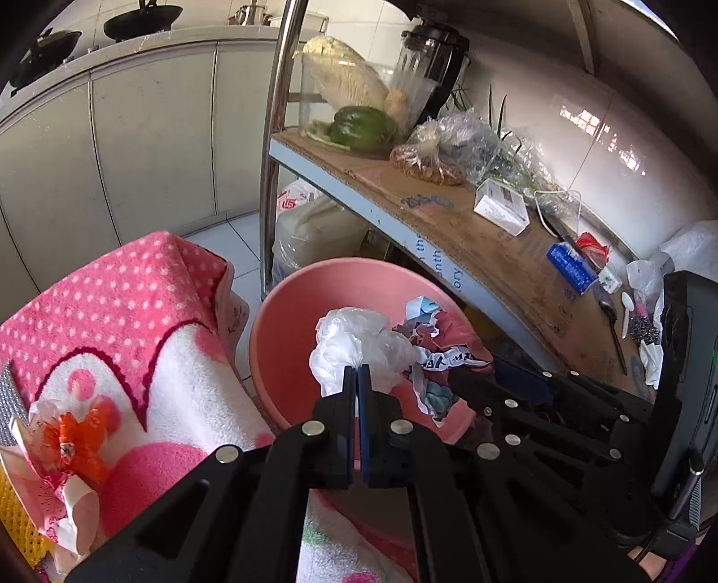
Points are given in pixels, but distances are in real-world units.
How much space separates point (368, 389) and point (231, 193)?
1.054 meters

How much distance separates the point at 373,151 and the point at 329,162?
7.6 cm

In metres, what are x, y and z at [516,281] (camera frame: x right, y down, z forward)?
(0.163, -0.024, 0.250)

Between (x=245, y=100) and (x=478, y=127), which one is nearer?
(x=478, y=127)

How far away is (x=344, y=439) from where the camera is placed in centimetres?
7.7

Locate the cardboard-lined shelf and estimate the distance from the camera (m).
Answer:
(494, 242), 0.287 m

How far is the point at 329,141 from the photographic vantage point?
37.5 centimetres

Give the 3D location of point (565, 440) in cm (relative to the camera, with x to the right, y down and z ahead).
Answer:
(8.5, 5.5, 7.9)

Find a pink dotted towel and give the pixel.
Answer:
(121, 314)

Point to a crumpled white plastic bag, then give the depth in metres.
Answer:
(353, 344), 0.135 metres

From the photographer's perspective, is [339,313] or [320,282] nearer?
[339,313]

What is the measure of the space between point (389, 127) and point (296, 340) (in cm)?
34.0

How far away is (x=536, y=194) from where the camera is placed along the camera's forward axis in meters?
0.398

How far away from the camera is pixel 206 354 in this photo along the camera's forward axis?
0.533 ft

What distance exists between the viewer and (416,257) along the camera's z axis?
0.321 m

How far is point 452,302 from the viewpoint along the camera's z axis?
29.7cm

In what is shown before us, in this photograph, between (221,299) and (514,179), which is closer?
(221,299)

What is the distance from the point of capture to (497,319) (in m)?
0.267

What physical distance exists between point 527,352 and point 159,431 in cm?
33.0

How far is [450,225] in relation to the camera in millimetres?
287
